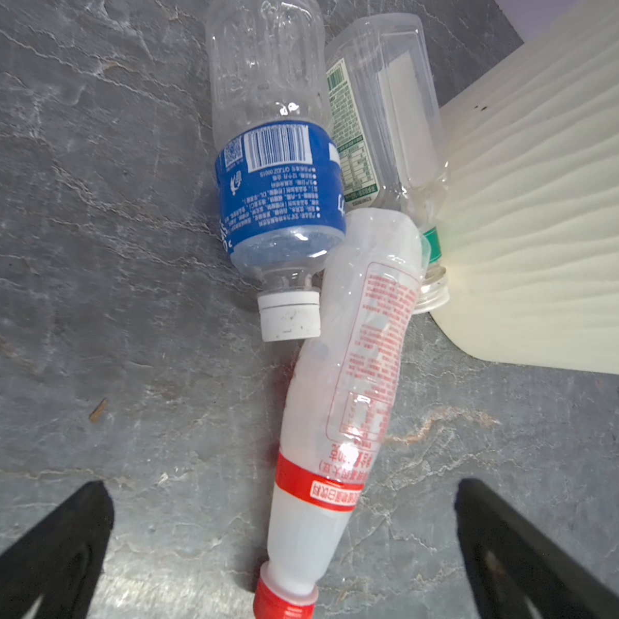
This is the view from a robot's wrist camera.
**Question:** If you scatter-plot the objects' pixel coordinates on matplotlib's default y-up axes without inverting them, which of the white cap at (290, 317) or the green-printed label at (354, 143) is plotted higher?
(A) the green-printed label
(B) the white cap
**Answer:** B

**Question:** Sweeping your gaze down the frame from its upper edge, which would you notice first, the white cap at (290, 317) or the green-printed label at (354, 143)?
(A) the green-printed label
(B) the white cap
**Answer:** A

